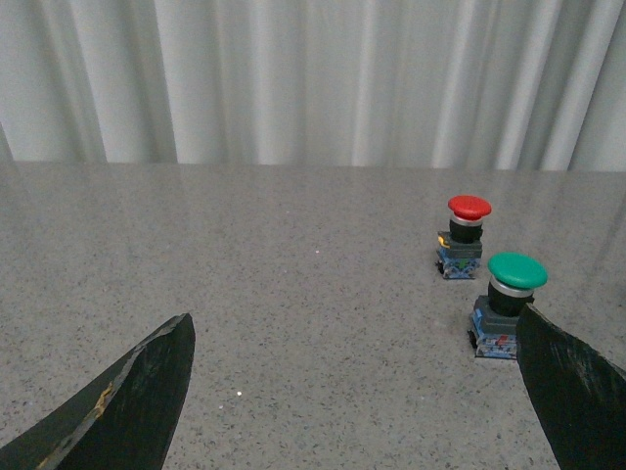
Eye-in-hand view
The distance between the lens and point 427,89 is 613 mm.
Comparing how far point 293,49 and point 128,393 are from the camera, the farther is point 293,49.
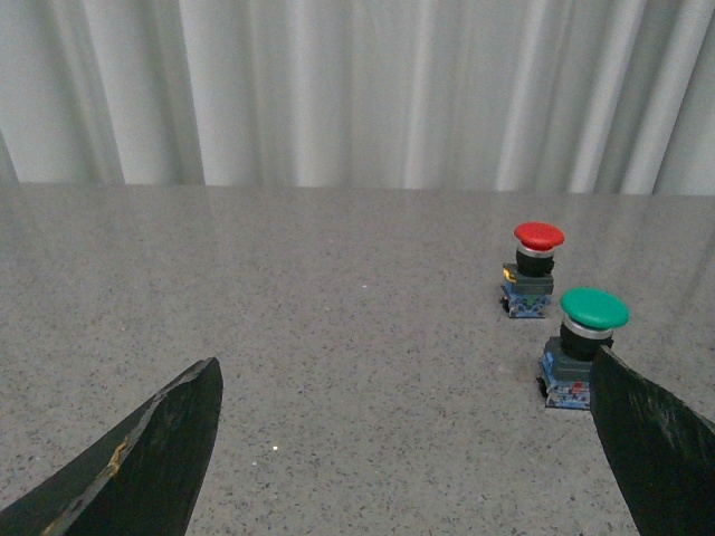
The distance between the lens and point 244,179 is 671 mm.
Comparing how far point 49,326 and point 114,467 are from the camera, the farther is point 49,326.
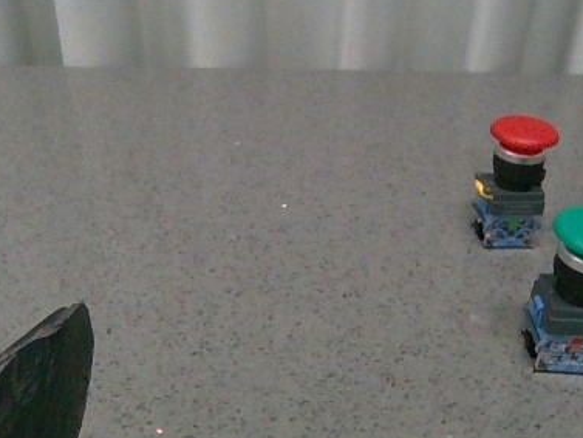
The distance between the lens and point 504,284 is 354 mm.
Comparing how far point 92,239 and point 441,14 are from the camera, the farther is point 441,14.
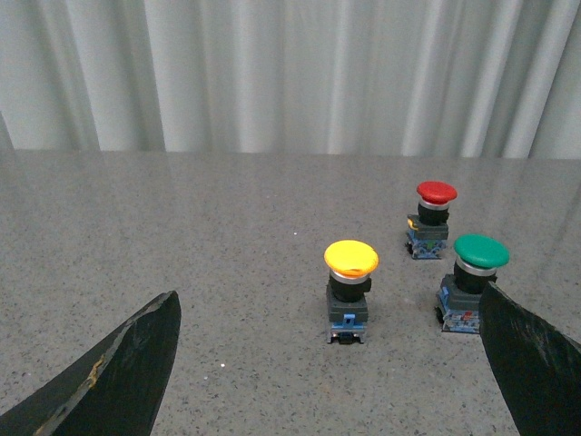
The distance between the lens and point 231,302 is 319 mm.
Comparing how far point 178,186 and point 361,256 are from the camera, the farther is point 178,186.
